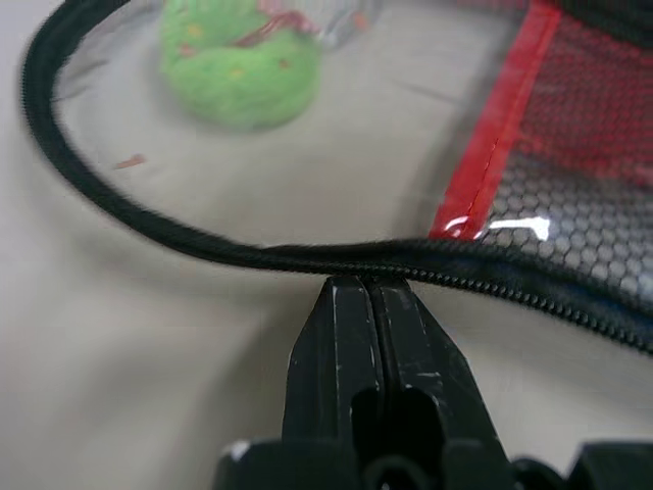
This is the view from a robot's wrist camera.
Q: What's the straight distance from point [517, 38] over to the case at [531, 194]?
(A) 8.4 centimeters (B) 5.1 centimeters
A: (A) 8.4 centimeters
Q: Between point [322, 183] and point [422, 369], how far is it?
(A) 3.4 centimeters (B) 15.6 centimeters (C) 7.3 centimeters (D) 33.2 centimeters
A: (C) 7.3 centimeters
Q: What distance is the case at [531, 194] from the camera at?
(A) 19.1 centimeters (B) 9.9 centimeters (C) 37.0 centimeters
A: (B) 9.9 centimeters
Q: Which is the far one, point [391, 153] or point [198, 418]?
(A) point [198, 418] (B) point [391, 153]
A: (B) point [391, 153]
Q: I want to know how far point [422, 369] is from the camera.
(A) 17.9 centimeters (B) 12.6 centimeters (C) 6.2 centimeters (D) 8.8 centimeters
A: (C) 6.2 centimeters
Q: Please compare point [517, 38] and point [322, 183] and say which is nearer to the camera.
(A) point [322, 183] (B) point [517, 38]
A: (A) point [322, 183]
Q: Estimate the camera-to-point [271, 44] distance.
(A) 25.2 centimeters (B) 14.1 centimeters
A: (B) 14.1 centimeters
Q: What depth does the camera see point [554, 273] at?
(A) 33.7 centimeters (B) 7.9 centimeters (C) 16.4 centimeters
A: (B) 7.9 centimeters
